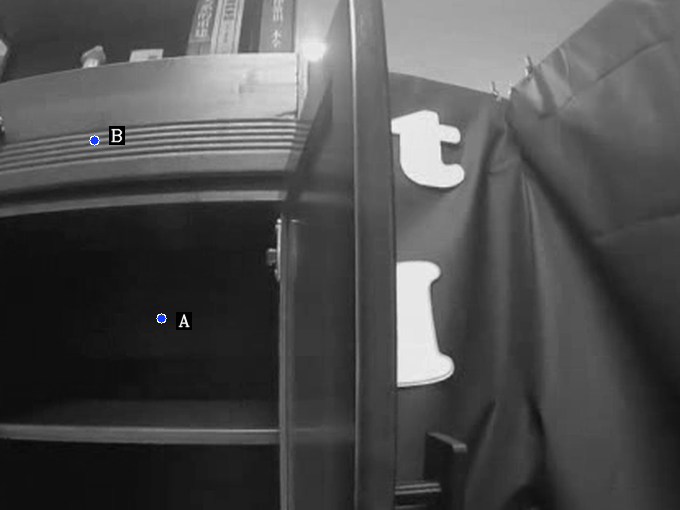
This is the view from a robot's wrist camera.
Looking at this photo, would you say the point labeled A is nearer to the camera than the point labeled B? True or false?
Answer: False
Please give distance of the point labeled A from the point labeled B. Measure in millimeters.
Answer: 379
